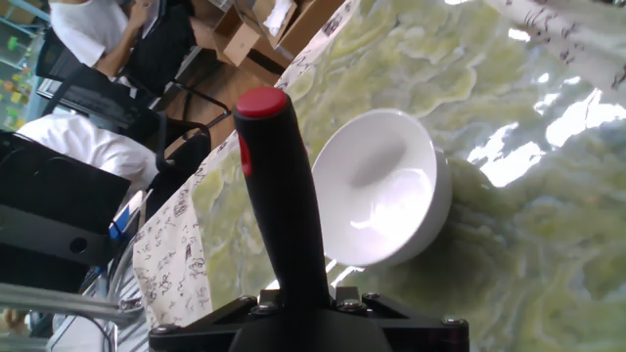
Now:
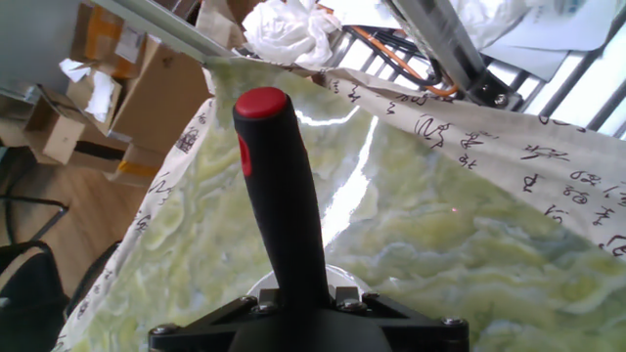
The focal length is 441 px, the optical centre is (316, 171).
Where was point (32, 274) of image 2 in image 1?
[193, 148]
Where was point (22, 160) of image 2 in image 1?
[206, 66]
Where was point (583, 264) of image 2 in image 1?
out of view
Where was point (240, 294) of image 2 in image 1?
[336, 151]
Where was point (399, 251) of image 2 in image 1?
[477, 130]
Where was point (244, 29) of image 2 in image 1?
out of view
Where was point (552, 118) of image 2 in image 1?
out of view
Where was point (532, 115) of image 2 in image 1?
out of view
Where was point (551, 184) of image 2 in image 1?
out of view
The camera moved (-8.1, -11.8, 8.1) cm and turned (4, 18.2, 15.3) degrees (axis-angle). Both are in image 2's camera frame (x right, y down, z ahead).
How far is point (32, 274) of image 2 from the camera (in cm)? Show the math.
In image 1: (193, 148)
Lens distortion: small
Corrected for the turn = (193, 148) rotated by (-4, -18.2, -15.3) degrees = (25, 237)
Disparity in y = 237 − 274 = -37 px
Pixels from centre = 237 − 171 = 66 px
Depth = (focal length × move down − pixels from centre × move ahead) / disparity = (441 × (-11.8) − 66 × 8.1) / (-37) = (-5203.8 − 534.6) / (-37) = -5738.4 / (-37) = 155.1 cm
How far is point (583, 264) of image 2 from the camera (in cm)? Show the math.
In image 1: out of view, so can't triangulate
Depth ≈ 37.0 cm
